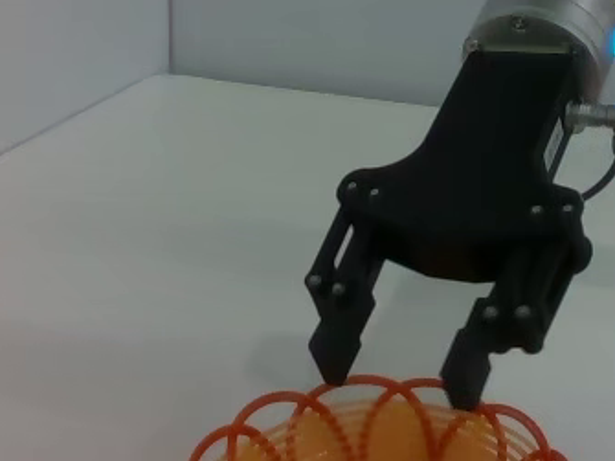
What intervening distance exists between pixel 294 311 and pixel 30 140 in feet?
1.009

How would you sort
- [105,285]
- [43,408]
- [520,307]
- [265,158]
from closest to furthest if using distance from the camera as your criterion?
[520,307] → [43,408] → [105,285] → [265,158]

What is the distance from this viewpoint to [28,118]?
803 millimetres

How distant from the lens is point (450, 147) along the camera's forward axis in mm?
409

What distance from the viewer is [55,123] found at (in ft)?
2.766

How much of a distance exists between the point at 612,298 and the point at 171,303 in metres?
0.247

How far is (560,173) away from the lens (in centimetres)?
81.8

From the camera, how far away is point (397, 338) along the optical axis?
1.887ft

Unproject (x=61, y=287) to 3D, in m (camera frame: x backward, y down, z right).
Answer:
(-0.612, 0.030, -0.132)

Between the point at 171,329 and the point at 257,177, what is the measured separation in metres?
0.223

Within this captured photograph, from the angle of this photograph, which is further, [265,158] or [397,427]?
[265,158]

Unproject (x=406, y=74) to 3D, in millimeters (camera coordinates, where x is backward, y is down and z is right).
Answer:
(-941, -133, 84)

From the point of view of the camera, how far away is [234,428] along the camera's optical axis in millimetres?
406

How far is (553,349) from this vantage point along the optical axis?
57.2 cm

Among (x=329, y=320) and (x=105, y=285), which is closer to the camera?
(x=329, y=320)

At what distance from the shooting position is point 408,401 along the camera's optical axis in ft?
1.455

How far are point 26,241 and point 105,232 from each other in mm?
46

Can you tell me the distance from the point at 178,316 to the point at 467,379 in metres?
0.239

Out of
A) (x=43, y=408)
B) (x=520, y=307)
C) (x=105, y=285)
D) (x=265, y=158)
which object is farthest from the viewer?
(x=265, y=158)

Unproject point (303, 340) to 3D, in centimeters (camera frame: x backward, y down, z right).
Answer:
(-57.1, 5.6, -0.2)

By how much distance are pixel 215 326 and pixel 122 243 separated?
0.376ft

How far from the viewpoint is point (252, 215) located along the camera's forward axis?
0.716 m

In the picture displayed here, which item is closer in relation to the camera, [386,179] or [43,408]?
[386,179]
